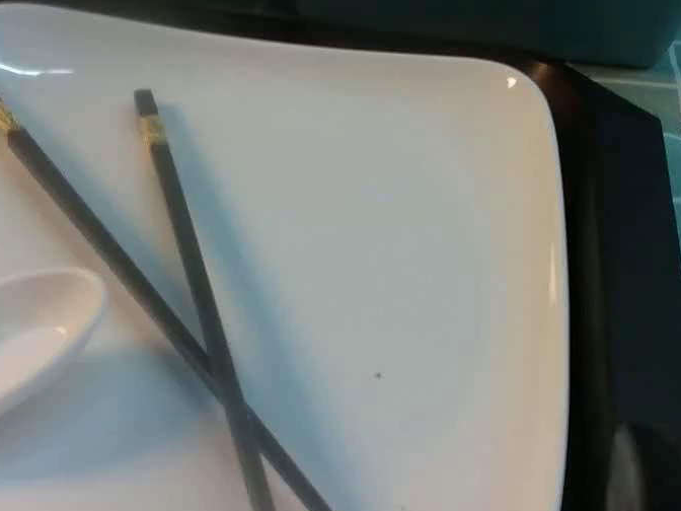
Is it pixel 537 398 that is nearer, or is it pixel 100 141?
pixel 537 398

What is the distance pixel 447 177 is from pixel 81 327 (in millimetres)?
141

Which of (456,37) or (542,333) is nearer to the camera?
(542,333)

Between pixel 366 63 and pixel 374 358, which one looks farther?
pixel 366 63

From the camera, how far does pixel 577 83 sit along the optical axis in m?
0.35

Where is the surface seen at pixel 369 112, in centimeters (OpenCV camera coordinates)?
(1.1, -5.6, 35.7)

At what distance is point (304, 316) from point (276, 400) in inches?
1.22

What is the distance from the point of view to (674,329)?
0.835 ft

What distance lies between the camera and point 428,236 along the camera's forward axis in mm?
313

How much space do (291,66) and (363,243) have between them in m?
0.10

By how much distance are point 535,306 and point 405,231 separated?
5.6 centimetres

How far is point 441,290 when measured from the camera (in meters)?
0.29

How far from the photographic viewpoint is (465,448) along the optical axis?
25.1 centimetres

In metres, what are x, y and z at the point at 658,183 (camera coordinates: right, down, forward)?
(0.106, -0.024, 0.301)

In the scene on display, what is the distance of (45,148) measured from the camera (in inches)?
13.70

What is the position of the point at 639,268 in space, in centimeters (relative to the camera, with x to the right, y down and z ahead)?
(9.0, 0.4, 27.2)

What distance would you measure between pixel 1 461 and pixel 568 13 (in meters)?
0.28

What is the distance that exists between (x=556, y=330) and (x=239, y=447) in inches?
3.81

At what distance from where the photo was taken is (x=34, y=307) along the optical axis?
0.26m

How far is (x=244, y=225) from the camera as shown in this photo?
0.32 meters

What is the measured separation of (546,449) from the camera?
23.7cm
